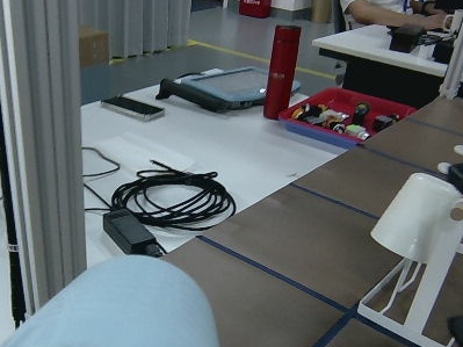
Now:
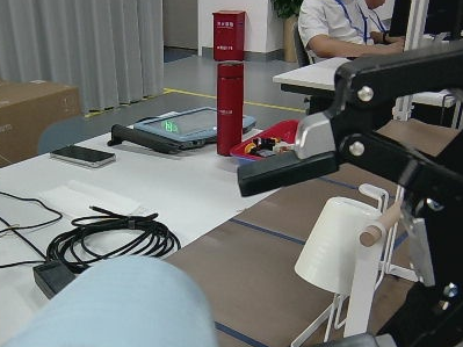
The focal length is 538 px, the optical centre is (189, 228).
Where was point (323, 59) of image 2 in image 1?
[361, 26]
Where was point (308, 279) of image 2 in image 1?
[384, 244]
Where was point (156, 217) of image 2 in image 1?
[214, 176]
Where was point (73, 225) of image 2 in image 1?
[136, 177]
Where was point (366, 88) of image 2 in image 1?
moved
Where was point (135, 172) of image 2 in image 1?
[184, 128]
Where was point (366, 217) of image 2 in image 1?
[446, 193]
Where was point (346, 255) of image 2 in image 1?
[425, 226]
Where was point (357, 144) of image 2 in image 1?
moved
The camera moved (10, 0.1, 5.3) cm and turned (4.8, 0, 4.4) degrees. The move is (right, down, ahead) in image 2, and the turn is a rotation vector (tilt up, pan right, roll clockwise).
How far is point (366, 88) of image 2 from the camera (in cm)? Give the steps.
In image 1: it moved, so can't triangulate
Estimated depth: about 17.0 cm
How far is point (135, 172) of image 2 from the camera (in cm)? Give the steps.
In image 1: (184, 128)
Lens distortion: small
With the camera's turn undone = (184, 128) rotated by (-4.8, 0, -4.4) degrees = (178, 175)
Parallax in x = 178 - 135 = 43 px
Pixels from centre = 178 - 189 = -11 px
Depth = (focal length * move right - pixels from centre * move ahead) / parallax = (538 * 10 - (-11) * 5.3) / 43 = (5380 - (-58.3)) / 43 = 5438.3 / 43 = 126.5 cm
